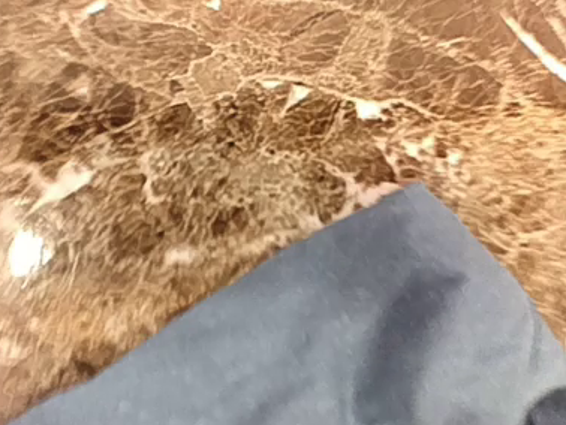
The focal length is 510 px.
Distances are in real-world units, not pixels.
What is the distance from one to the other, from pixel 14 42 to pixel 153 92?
0.049m

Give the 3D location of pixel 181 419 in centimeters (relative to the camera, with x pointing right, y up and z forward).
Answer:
(-3.1, -6.1, 14.3)

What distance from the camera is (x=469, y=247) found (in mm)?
138

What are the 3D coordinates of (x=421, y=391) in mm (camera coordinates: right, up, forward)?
(38, -48, 130)

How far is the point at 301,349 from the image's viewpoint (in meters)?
0.147

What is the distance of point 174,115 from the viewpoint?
0.147 m

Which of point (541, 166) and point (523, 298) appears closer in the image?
point (523, 298)

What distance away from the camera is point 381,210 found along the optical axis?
5.48 inches

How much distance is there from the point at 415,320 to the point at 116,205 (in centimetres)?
9.1

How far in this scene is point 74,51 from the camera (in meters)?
0.143

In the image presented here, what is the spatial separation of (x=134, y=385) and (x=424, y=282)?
89mm

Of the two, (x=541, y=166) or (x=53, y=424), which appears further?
(x=541, y=166)

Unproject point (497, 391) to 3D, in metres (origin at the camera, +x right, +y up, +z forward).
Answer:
(0.063, -0.051, 0.135)

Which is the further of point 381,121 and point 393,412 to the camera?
point 381,121

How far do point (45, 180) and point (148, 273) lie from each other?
42 mm

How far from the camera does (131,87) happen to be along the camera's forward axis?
14.5 cm

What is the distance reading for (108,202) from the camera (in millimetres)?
143

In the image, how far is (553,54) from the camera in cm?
16.9

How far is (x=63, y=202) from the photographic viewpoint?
14.1 centimetres

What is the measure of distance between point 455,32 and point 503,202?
61 mm

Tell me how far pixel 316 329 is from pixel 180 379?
0.043m
